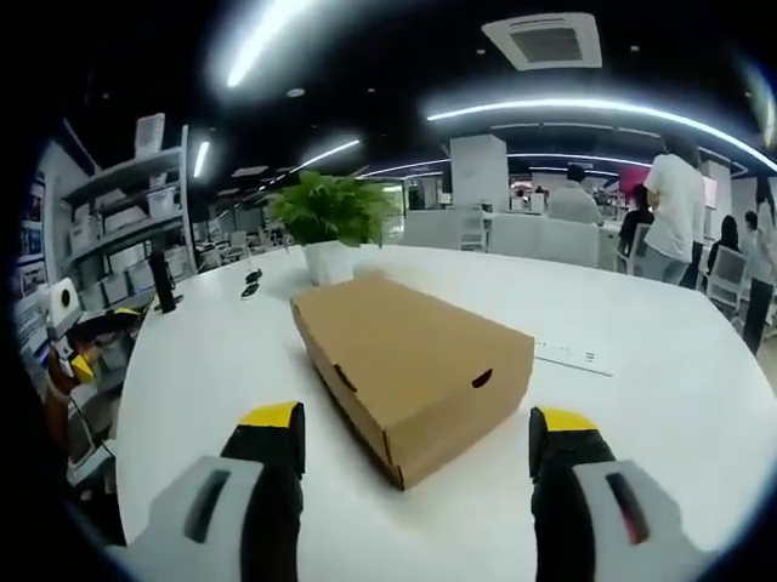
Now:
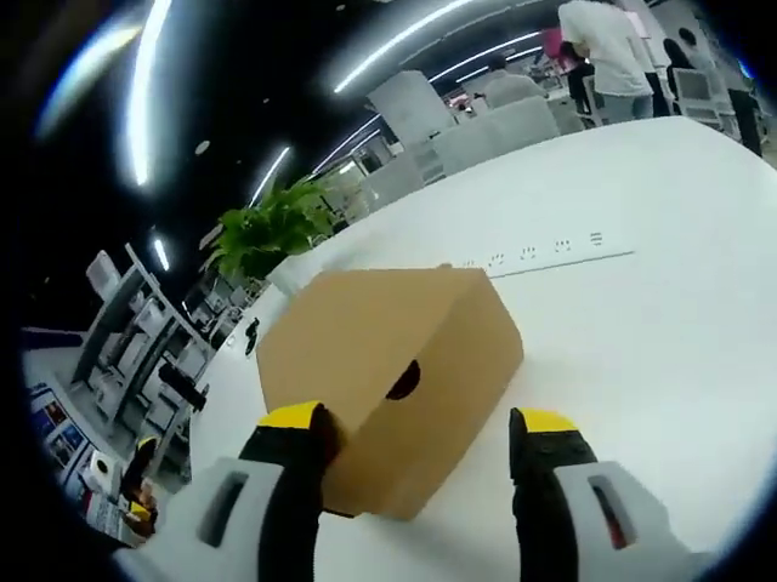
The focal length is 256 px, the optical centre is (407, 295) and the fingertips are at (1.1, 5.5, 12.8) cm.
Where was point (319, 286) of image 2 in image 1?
[373, 284]
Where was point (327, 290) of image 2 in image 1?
[382, 291]
